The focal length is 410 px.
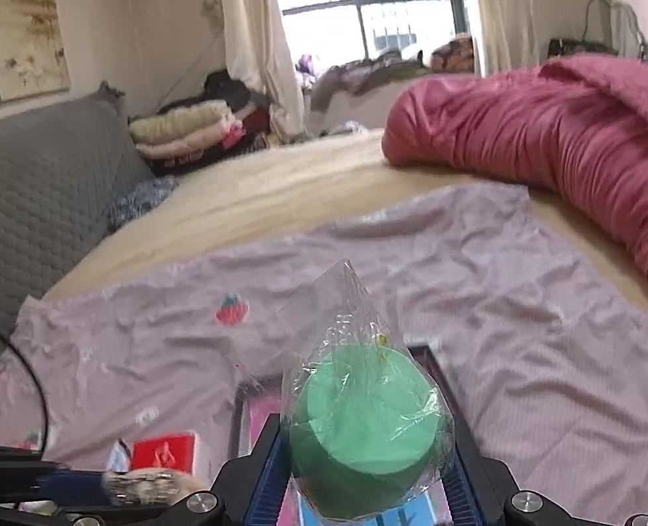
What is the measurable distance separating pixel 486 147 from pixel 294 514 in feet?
3.009

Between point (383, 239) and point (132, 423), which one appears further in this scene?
point (383, 239)

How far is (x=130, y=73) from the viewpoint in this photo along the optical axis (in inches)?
91.23

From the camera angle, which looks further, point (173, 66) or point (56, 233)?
point (173, 66)

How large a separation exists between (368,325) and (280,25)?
291.8 cm

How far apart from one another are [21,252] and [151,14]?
2.335 metres

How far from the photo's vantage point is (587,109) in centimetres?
63.5

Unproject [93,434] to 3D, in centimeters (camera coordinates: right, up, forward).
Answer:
(-32.6, -22.2, 46.0)

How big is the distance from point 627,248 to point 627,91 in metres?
0.274

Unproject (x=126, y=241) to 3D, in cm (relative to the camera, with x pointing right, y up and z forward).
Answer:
(-64.2, 8.6, 121.6)

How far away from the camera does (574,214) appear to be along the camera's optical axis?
73.8 centimetres

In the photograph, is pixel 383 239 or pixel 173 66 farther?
pixel 173 66

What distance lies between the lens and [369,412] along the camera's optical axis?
95mm

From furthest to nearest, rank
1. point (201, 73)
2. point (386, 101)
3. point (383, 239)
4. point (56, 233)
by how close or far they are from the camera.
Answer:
point (386, 101)
point (201, 73)
point (56, 233)
point (383, 239)

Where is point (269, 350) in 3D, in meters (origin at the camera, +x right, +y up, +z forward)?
(-0.075, -0.117, 0.539)

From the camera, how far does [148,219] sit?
1.375 metres

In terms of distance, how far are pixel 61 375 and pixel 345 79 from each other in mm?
2767

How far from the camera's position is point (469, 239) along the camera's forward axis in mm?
680

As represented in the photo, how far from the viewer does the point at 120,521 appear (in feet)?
0.391

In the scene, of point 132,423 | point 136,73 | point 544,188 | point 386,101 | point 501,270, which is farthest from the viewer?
point 386,101

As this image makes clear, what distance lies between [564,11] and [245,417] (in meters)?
3.673

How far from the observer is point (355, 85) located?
9.216 ft

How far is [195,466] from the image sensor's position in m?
0.302
